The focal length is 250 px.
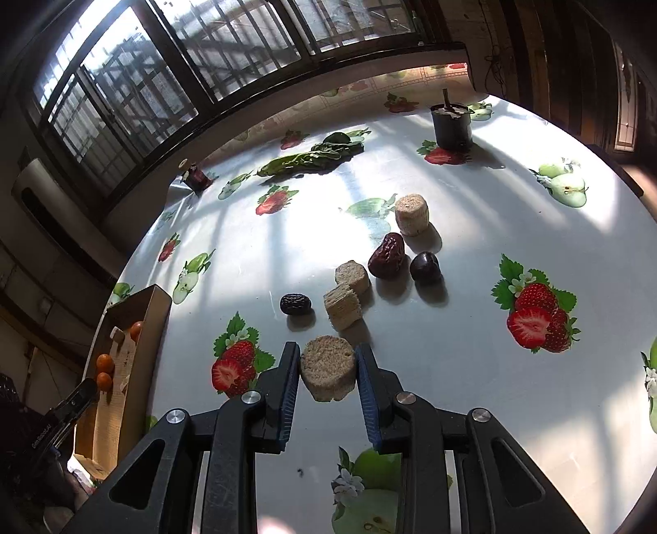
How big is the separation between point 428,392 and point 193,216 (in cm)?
55.5

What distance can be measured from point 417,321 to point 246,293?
183mm

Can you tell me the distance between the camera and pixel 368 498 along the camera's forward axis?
0.118 m

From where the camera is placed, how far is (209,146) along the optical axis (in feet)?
3.671

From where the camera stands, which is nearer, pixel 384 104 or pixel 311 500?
pixel 311 500

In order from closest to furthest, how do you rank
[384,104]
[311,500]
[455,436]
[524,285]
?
[455,436] < [311,500] < [524,285] < [384,104]

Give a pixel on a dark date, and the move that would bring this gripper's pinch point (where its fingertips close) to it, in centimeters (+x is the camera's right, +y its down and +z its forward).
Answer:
(295,304), offset (-2.7, -1.8, 8.8)

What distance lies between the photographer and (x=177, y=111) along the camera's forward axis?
3.450ft

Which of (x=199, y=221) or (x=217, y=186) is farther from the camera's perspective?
(x=217, y=186)

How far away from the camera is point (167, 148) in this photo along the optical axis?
119.9 cm

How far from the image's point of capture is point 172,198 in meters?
0.616

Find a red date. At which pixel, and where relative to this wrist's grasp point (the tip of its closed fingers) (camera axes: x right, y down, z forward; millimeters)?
[387, 255], offset (50, -59, 70)

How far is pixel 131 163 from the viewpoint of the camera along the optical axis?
1.275 meters

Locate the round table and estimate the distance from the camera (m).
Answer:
(472,214), 0.217 m

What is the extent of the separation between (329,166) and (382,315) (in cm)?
28.5

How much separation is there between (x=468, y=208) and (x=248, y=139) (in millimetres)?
590

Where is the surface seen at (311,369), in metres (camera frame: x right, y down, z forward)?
(-0.006, 0.039, 0.108)

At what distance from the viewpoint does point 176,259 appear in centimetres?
40.3

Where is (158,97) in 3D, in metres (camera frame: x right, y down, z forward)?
(-0.987, -1.110, 0.937)

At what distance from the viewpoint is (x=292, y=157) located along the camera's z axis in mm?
403

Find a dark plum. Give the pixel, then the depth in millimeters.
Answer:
(425, 267), 184 millimeters
